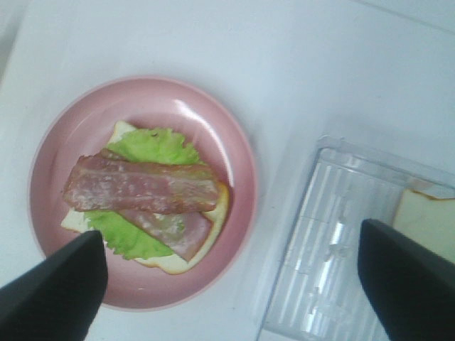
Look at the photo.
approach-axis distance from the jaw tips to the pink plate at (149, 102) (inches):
9.4
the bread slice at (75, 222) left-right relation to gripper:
left
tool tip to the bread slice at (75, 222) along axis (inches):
7.2
